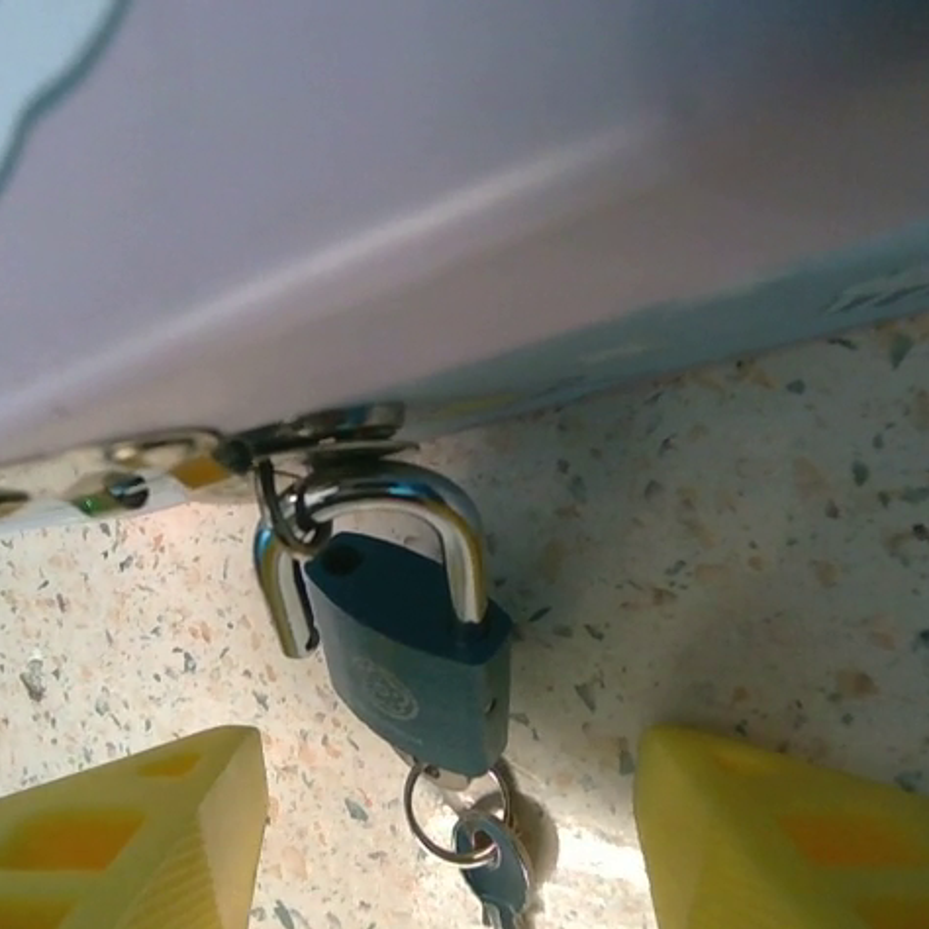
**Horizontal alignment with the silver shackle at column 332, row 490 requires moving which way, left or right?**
left

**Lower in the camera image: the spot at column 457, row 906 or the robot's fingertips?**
the spot at column 457, row 906

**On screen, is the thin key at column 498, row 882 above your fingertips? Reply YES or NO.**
NO

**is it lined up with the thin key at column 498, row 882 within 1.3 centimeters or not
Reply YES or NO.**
NO

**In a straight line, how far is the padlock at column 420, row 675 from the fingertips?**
1.9 centimeters

